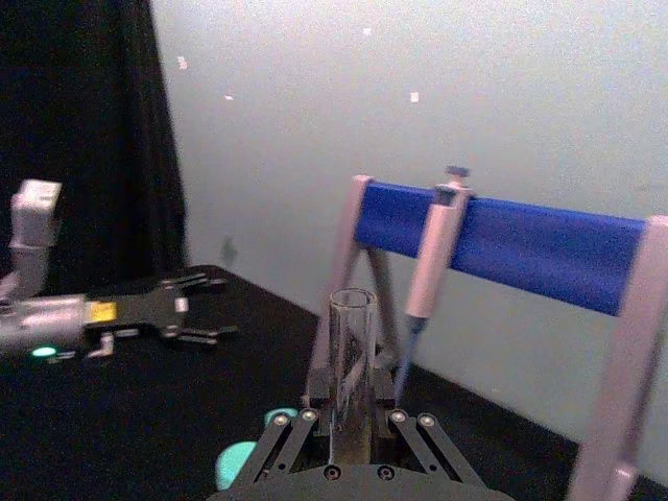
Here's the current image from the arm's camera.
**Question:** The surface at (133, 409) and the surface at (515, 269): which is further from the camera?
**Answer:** the surface at (133, 409)

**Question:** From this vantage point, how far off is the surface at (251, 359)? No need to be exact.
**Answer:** 23 inches

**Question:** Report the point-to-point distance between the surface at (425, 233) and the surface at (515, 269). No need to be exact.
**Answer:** 3 inches

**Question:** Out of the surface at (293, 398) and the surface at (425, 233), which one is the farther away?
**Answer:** the surface at (293, 398)

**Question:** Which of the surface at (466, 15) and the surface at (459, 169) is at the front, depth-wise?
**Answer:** the surface at (459, 169)

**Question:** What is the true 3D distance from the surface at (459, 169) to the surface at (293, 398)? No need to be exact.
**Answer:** 13 inches

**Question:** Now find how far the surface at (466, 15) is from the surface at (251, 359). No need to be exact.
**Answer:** 20 inches

